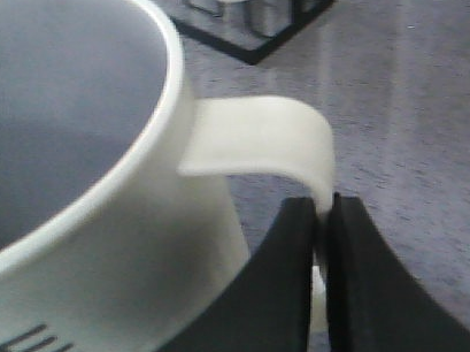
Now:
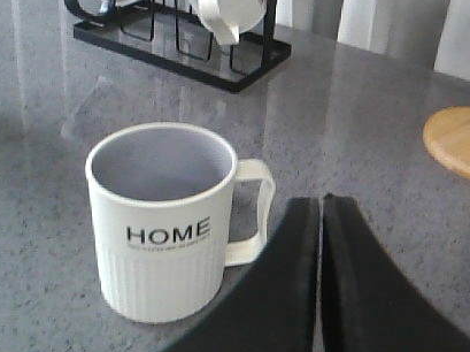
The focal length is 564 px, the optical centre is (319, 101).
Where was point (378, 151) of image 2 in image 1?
[444, 165]
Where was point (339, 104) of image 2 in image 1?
[393, 82]
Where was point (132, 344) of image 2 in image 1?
out of view
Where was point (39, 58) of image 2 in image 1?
hidden
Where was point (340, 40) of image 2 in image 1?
out of view
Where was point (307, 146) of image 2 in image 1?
[339, 158]
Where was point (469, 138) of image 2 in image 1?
out of view
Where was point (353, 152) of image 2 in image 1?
[405, 168]
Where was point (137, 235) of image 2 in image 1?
out of view
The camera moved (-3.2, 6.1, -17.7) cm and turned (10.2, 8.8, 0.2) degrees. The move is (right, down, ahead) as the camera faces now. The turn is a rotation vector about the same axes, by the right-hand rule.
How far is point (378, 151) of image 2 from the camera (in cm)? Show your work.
In image 1: (444, 165)
Lens distortion: small
With the camera's turn undone = (444, 165) rotated by (-10.2, -8.8, -0.2) degrees = (359, 267)
Shift in y = 267 - 151 = 116 px
Pixels from centre = 267 - 101 = 166 px
Depth = (focal length · move down - pixels from centre · move ahead) / shift = (564 · 6.1 - 166 · (-17.7)) / 116 = (3440.4 - (-2938.2)) / 116 = 6378.6 / 116 = 55.0 cm
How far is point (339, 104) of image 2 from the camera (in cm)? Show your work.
In image 1: (393, 82)
Lens distortion: small
With the camera's turn undone = (393, 82) rotated by (-10.2, -8.8, -0.2) degrees = (306, 183)
Shift in y = 183 - 104 = 79 px
Pixels from centre = 183 - 101 = 82 px
Depth = (focal length · move down - pixels from centre · move ahead) / shift = (564 · 6.1 - 82 · (-17.7)) / 79 = (3440.4 - (-1451.4)) / 79 = 4891.8 / 79 = 61.9 cm
